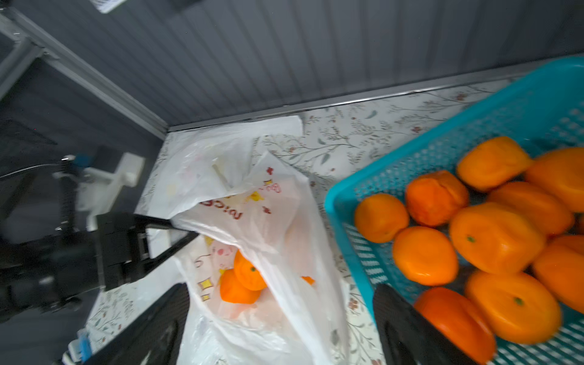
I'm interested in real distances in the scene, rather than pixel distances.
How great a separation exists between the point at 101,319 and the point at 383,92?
897 millimetres

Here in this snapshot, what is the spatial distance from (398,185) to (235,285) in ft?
1.010

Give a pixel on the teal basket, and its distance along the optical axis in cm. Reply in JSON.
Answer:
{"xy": [411, 151], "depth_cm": 27.8}

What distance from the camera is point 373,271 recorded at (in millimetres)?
281

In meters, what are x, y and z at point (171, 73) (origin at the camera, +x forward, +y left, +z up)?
(0.580, 0.316, 0.278)

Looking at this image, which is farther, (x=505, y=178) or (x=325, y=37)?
(x=325, y=37)

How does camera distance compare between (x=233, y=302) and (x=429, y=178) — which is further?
(x=233, y=302)

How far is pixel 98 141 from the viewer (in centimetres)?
66.4

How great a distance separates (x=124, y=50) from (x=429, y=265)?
78.2 centimetres

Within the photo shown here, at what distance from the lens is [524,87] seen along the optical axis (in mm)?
248

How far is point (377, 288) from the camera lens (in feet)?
0.304

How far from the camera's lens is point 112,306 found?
0.553 metres

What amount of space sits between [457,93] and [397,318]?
0.463m

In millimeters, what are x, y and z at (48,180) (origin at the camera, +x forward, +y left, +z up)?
(558, 642, -4)

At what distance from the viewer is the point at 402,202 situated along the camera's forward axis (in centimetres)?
33.2

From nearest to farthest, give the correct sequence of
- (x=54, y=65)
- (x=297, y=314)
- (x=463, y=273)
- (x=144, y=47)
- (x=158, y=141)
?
(x=297, y=314) → (x=463, y=273) → (x=144, y=47) → (x=54, y=65) → (x=158, y=141)

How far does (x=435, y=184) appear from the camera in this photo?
0.911ft

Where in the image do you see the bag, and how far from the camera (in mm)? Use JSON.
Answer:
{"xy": [268, 205], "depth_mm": 346}

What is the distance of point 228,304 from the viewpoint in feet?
1.119
